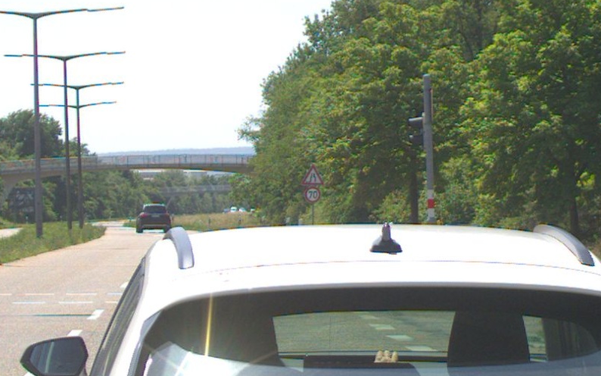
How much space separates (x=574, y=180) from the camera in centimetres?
6367

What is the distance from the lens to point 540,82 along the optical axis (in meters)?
63.2

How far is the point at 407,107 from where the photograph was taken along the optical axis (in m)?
70.8

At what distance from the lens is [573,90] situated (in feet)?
210

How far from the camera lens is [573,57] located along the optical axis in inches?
2491

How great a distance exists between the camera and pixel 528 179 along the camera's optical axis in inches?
2566

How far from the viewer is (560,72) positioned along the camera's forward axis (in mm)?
64809

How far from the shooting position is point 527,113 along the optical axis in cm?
6316

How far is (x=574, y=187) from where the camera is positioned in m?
62.8

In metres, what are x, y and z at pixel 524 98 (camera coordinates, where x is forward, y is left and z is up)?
(62.93, -5.44, 2.15)
